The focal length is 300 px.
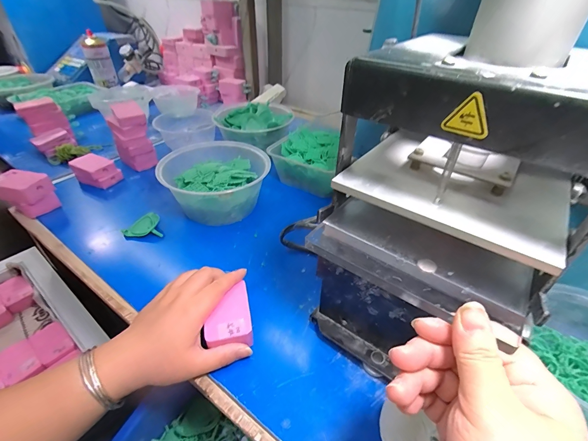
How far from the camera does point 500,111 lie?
14.0cm

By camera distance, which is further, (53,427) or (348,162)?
(53,427)

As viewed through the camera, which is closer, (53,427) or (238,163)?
(53,427)

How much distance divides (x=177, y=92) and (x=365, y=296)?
2.845ft

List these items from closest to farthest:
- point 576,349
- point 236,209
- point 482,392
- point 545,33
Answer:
point 482,392 < point 545,33 < point 576,349 < point 236,209

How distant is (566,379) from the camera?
264mm

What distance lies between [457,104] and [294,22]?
81.6 centimetres

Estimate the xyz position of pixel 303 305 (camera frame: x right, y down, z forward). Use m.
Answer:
(0.011, 0.099, 0.355)

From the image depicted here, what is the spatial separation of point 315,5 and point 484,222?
80.4 centimetres

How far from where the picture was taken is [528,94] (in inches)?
5.18

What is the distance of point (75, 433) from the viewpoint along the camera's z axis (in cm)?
26.6

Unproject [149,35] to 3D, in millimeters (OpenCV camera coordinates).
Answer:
(-547, -700, 1151)

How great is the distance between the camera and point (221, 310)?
0.314m

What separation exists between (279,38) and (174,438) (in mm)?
915

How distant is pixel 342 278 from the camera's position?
272 millimetres

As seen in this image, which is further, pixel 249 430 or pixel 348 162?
pixel 249 430

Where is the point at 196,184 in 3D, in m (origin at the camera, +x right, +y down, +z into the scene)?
(-0.149, -0.054, 0.465)

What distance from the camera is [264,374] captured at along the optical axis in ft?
0.956

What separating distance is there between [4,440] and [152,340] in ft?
0.433

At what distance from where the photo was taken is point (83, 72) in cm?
91.7

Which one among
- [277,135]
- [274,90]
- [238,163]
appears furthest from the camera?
[274,90]

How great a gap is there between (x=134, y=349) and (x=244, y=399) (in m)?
0.109

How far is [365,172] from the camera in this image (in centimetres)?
21.9
